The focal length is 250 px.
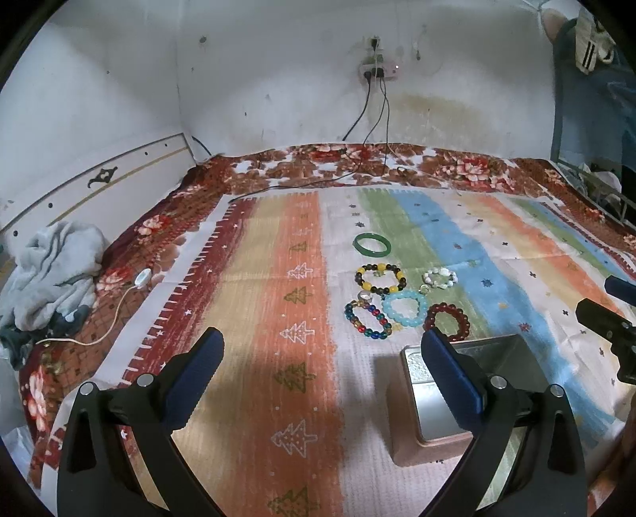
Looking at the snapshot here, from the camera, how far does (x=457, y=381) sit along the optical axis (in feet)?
0.229

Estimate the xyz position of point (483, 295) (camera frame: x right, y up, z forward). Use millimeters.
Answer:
(262, -53, 332)

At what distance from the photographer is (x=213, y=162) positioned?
38.43 inches

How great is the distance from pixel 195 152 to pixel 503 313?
53.29 inches

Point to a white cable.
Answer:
(116, 313)

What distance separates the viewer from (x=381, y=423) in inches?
7.57

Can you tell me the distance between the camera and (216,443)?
0.553 ft

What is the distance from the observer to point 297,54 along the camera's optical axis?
2.656 ft

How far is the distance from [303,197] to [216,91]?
82.0cm

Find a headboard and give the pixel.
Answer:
[99,182]

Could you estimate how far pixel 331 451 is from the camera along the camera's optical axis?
16.9cm

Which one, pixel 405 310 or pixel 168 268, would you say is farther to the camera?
pixel 168 268

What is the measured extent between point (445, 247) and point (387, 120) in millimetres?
823

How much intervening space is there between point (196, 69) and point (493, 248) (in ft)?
4.687

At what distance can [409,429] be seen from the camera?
13.8cm

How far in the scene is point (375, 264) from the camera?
16.48 inches

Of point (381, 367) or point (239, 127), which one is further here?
point (239, 127)

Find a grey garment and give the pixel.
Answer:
[48,274]

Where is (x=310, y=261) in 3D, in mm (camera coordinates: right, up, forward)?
(-20, 2, 429)

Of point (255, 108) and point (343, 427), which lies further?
point (255, 108)
